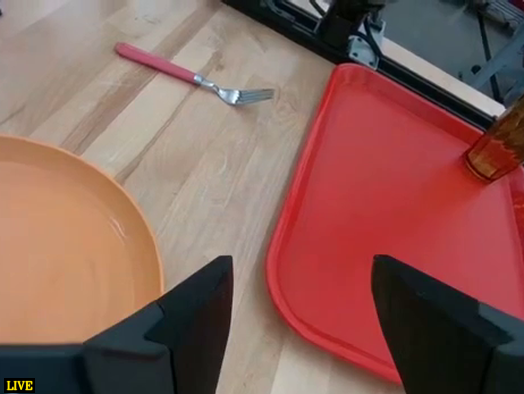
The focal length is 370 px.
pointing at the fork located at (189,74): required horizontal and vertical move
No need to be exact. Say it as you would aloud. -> Ten centimetres left and five centimetres up.
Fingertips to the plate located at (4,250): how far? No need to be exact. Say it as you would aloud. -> Twenty-five centimetres.
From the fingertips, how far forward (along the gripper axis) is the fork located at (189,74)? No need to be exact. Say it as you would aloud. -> Thirty-six centimetres.
